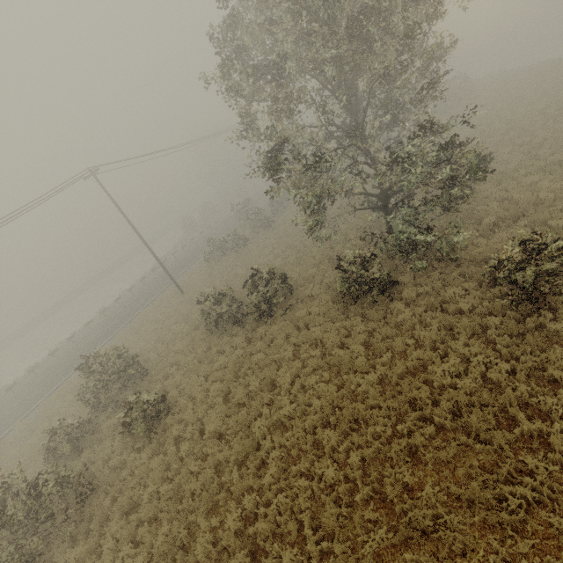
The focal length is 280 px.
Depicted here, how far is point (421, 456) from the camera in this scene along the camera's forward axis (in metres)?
7.36

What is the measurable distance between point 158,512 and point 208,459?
6.52 ft

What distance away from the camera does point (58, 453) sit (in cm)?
1359

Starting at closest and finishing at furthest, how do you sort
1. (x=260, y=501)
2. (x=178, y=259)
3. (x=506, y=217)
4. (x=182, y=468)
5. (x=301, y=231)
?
(x=260, y=501) < (x=182, y=468) < (x=506, y=217) < (x=301, y=231) < (x=178, y=259)

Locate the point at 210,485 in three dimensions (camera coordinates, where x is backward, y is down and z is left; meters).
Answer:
(-9.57, 6.92, 2.41)

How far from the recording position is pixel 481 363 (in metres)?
8.38

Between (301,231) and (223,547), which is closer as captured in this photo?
(223,547)

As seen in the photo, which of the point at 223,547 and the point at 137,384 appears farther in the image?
the point at 137,384

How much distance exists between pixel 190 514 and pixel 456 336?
422 inches

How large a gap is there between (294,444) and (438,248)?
9.04 meters

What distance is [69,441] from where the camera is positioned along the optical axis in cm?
1419

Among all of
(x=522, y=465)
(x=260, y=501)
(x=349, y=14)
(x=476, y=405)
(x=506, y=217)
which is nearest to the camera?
(x=522, y=465)

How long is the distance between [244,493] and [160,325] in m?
16.6

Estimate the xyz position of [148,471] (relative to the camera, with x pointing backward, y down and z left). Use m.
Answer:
(-11.20, 7.58, 5.30)

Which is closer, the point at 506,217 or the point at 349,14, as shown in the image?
the point at 349,14

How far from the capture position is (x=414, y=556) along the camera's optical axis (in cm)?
595

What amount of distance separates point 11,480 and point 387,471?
12.8 metres

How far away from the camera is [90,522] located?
10734 mm

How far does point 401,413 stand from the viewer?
28.3 feet

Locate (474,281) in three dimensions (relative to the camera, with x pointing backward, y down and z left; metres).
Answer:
(-11.40, 0.02, -7.82)
